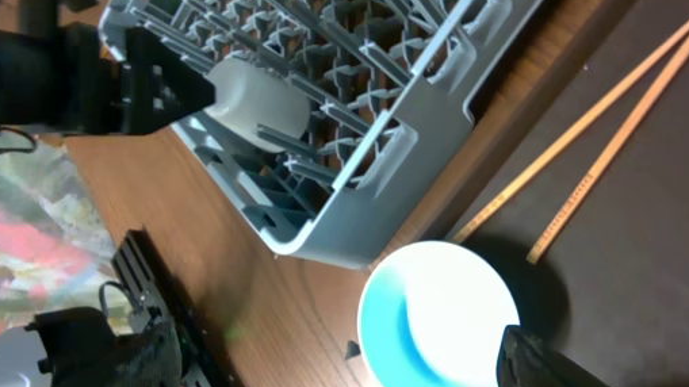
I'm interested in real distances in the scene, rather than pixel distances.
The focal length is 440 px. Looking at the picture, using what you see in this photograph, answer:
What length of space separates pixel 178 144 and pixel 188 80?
31.4 cm

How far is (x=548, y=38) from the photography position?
1.124 ft

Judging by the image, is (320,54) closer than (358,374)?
No

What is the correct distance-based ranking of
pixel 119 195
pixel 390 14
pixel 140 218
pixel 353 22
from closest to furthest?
1. pixel 390 14
2. pixel 353 22
3. pixel 140 218
4. pixel 119 195

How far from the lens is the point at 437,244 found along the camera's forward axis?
310 millimetres

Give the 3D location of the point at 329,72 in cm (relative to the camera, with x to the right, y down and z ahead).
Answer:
(-1.5, -11.9, 43.2)

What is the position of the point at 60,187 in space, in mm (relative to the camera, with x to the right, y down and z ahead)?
(-592, -13, 894)

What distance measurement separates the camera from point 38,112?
25.8cm

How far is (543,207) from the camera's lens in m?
0.322

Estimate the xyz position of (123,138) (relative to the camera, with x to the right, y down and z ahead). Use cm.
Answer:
(-34.8, -8.6, 68.2)

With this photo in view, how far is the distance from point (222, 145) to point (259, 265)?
13.3cm

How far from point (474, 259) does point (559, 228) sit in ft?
0.223

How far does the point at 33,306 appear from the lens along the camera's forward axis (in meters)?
1.018

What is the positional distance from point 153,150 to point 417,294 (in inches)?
17.90

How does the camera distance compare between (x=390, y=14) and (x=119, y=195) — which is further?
(x=119, y=195)

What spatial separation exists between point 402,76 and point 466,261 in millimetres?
154

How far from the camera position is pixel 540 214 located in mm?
322

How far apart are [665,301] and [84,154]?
0.819 meters

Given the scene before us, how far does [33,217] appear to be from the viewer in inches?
35.33

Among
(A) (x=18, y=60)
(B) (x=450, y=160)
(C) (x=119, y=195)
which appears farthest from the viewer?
(C) (x=119, y=195)

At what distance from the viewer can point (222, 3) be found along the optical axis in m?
0.569

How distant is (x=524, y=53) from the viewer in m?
0.351

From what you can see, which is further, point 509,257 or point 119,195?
point 119,195
